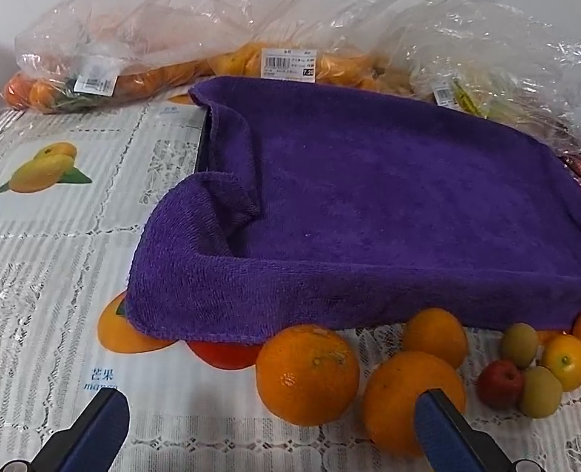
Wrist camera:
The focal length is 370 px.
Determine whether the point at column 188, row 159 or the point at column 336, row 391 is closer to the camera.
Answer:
The point at column 336, row 391.
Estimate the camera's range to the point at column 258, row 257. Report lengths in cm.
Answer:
About 19.7 centimeters.
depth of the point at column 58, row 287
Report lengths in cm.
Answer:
About 17.1 centimeters.
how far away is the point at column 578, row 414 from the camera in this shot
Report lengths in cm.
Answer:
About 15.6 centimeters.
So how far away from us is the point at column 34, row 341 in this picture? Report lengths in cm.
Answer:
About 14.6 centimeters.
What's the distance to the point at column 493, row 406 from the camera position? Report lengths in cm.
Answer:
About 15.6 centimeters.
